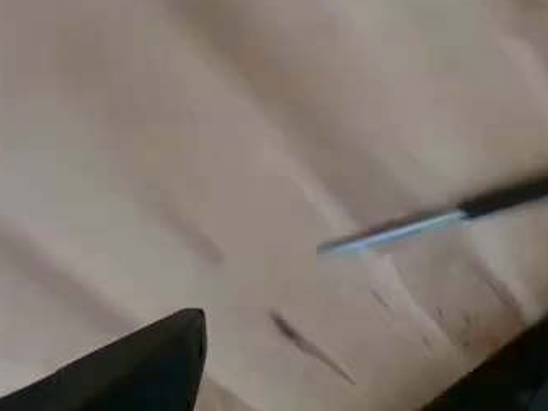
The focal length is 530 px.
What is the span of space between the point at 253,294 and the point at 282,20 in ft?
0.34

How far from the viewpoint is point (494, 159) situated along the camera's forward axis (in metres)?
0.21

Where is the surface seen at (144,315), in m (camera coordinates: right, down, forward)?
(-0.050, 0.043, 0.212)

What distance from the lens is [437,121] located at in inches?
7.75

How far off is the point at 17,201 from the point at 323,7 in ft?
0.39

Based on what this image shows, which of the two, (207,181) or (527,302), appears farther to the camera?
(527,302)

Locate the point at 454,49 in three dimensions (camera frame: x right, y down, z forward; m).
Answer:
(0.065, -0.056, 0.187)

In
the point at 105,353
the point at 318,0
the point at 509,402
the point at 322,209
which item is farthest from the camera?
the point at 509,402

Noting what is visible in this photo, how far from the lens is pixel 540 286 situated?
0.773 ft

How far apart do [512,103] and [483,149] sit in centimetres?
2.1

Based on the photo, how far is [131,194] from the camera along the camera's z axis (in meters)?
0.19

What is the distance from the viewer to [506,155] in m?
0.21

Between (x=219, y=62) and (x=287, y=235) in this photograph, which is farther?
(x=287, y=235)

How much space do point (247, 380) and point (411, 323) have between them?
7.8 cm

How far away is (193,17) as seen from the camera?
0.17m

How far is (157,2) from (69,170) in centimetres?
6.2

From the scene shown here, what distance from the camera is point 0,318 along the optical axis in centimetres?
20.4

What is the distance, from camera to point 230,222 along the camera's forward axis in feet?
0.66

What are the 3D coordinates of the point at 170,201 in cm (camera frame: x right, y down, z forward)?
(-3.6, -0.1, 19.5)

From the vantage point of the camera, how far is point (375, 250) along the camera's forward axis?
0.21m

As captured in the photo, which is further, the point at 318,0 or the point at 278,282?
the point at 278,282

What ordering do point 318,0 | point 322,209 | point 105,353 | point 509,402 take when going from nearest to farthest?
1. point 105,353
2. point 318,0
3. point 322,209
4. point 509,402

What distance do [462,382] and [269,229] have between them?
0.13 meters
